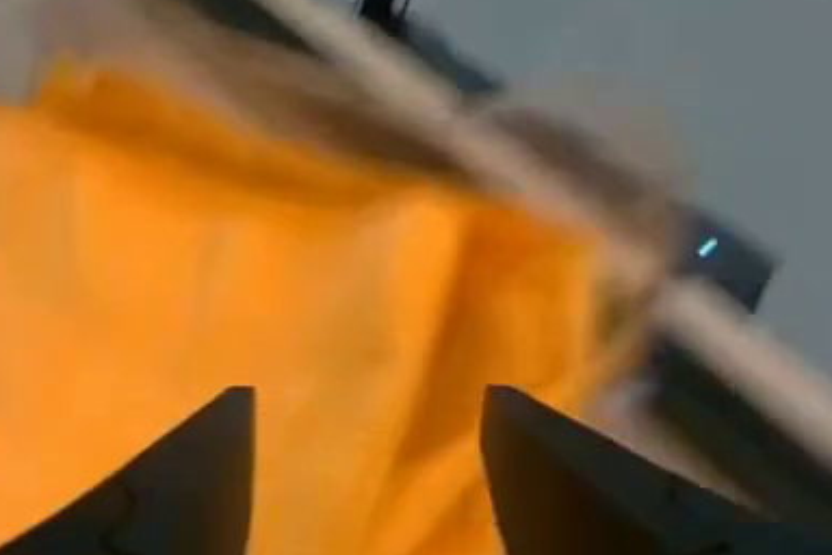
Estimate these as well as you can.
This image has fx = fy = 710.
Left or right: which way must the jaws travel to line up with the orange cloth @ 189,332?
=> Left.
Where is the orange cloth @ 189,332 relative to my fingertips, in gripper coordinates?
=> 1.9 inches left, 1.1 inches down, 3.7 inches forward.
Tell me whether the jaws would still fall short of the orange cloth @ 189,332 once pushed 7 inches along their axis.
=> No.
